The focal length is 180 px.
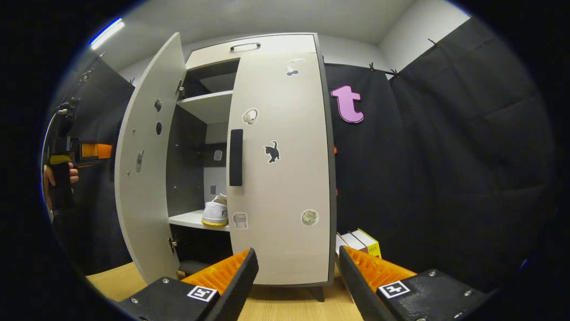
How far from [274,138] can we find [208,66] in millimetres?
441

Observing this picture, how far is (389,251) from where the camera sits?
2.414 ft

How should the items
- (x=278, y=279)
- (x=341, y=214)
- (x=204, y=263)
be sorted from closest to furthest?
(x=278, y=279) < (x=204, y=263) < (x=341, y=214)

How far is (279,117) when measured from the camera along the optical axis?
17.10 inches

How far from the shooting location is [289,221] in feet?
1.297

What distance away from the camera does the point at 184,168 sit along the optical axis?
0.595m

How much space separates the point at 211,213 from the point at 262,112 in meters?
0.341

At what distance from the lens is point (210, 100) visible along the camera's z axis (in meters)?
0.530

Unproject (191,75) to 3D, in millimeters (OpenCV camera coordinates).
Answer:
(-380, -391, 551)

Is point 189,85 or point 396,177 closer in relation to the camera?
point 189,85

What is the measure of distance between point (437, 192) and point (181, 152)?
1.183 m

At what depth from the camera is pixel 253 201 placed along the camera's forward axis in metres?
0.405

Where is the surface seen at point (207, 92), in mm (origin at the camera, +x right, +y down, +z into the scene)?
(-373, -370, 716)

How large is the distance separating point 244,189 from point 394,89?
3.951 feet

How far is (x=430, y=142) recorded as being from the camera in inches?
26.95

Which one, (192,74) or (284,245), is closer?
(284,245)

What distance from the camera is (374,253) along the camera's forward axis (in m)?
0.420

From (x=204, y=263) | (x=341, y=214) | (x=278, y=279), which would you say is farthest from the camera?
(x=341, y=214)

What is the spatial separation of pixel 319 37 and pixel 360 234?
7.807 ft

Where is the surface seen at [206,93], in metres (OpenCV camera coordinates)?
(-0.374, -0.361, 0.702)

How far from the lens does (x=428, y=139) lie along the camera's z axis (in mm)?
702

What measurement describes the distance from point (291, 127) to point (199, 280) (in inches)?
15.80
